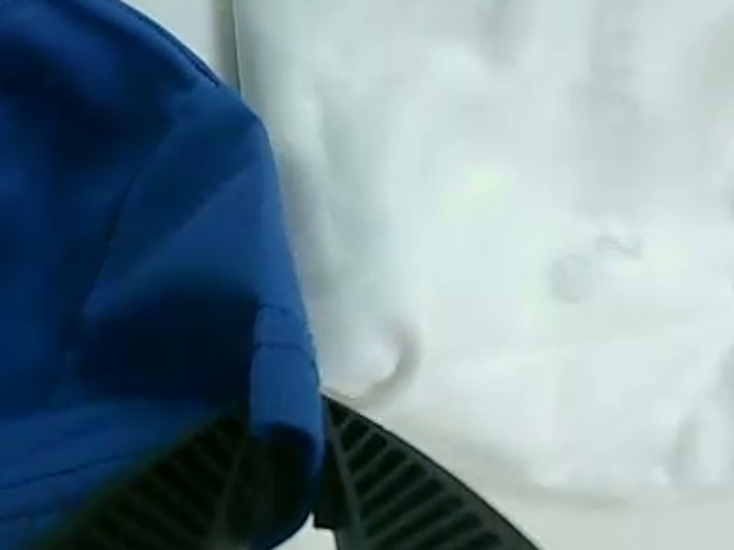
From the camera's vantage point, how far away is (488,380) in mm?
201

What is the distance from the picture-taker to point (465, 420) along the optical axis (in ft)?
0.659

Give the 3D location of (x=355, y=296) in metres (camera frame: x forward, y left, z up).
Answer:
(0.194, 0.003, -0.005)

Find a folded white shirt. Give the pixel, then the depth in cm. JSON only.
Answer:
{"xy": [577, 198], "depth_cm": 21.3}

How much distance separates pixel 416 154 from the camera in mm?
203

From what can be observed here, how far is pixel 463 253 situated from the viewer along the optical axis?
202mm

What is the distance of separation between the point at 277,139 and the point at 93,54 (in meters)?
0.044

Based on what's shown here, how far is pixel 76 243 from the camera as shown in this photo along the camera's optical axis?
18.8 centimetres

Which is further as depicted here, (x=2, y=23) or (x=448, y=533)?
(x=2, y=23)

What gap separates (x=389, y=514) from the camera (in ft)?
0.345

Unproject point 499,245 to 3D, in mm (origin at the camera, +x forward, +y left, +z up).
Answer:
(206, -32, 7)

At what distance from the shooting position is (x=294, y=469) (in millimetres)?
128

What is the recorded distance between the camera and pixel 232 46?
0.217 m

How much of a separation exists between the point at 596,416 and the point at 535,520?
0.039 metres

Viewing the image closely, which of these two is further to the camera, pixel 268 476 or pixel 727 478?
pixel 727 478

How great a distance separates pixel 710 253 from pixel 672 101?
3.9 centimetres

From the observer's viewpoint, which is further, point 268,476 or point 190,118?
point 190,118

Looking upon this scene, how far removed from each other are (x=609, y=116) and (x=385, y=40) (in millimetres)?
58
